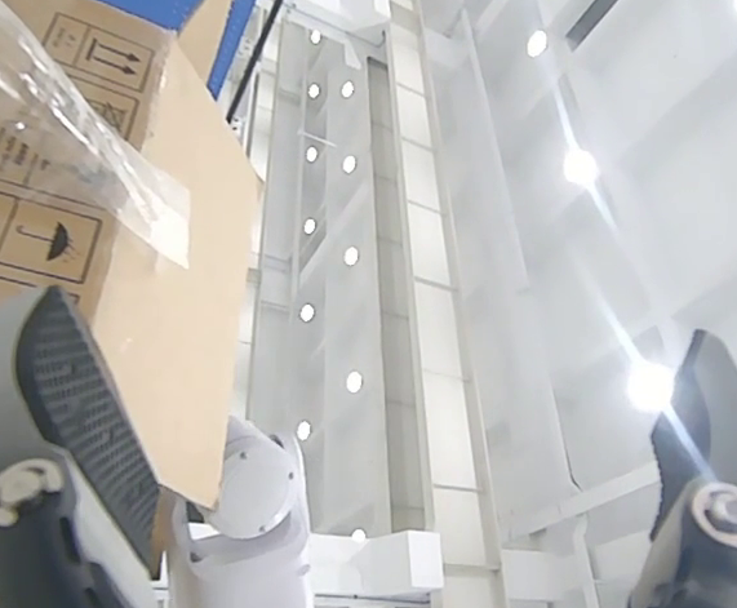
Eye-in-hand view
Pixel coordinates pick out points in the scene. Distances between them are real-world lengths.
How far is point (491, 498) from point (387, 553)?
5.3 feet
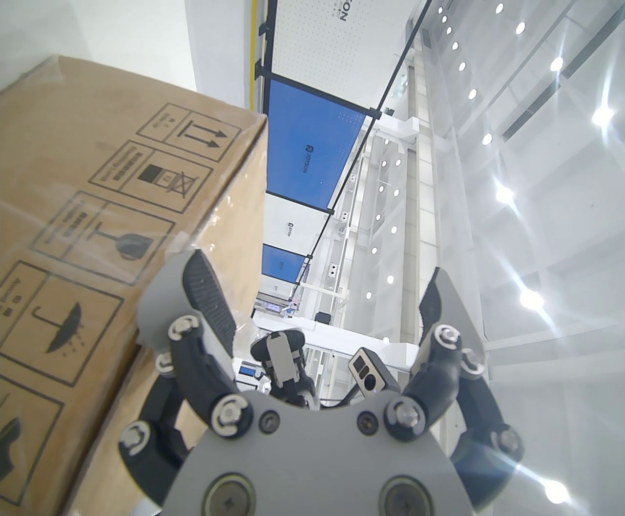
How far is point (279, 339) from point (215, 65)?
5.9 feet
